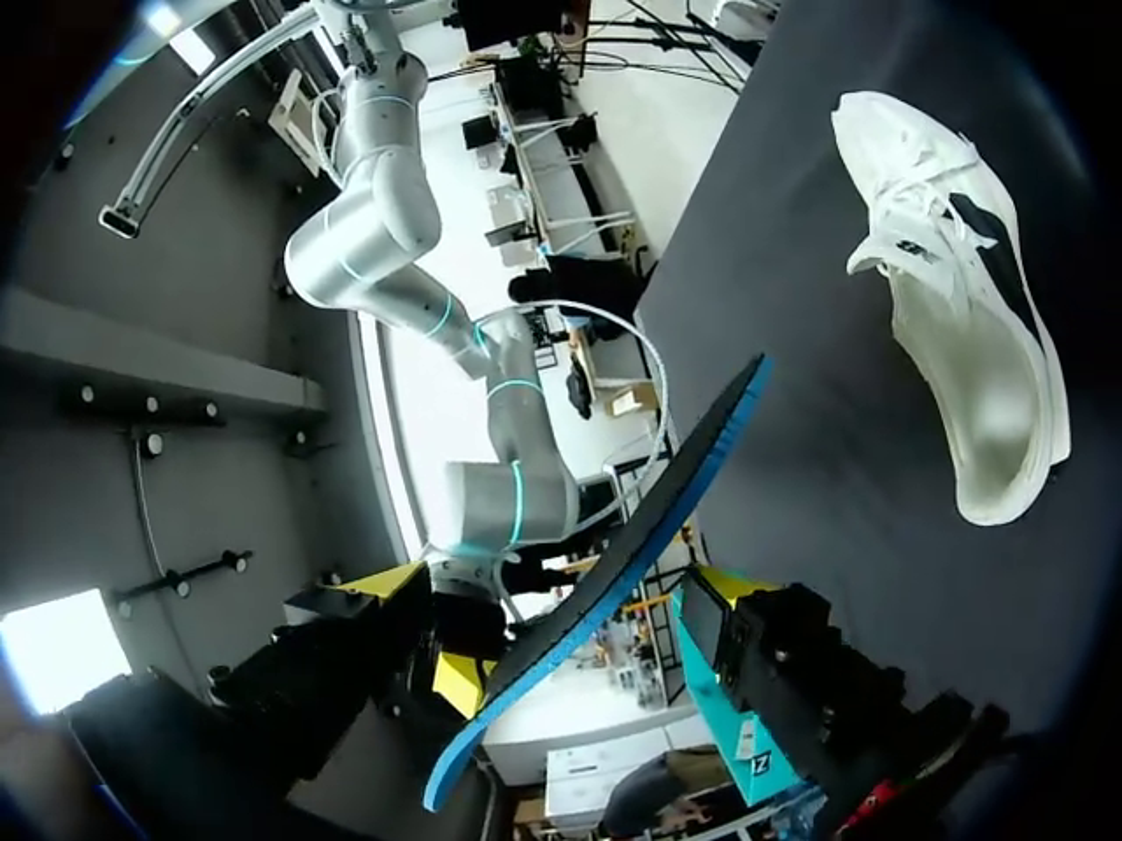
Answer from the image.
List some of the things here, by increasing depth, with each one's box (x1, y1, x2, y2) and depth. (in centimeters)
- cardboard box: [607, 382, 659, 417], 264.5 cm
- white desk: [568, 329, 650, 399], 269.9 cm
- computer monitor: [486, 221, 533, 247], 290.0 cm
- white desk: [493, 84, 635, 258], 336.4 cm

